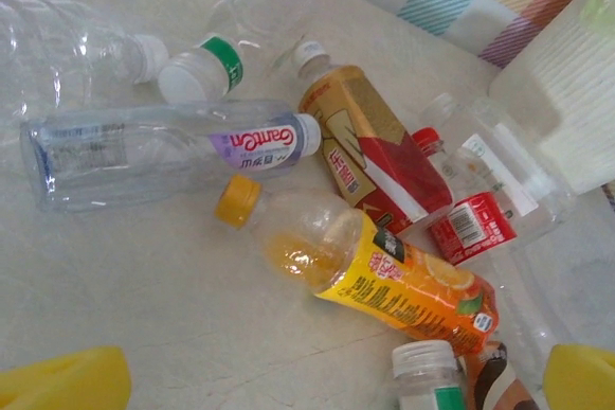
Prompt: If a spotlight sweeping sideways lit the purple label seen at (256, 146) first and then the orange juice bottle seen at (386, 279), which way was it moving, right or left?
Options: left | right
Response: right

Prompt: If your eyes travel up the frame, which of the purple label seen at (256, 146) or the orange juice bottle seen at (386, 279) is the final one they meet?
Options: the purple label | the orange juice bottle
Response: the purple label

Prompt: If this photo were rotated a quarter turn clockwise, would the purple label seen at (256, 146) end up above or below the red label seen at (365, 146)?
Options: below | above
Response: above

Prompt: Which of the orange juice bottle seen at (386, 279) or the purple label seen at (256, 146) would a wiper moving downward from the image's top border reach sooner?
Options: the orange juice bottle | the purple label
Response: the purple label

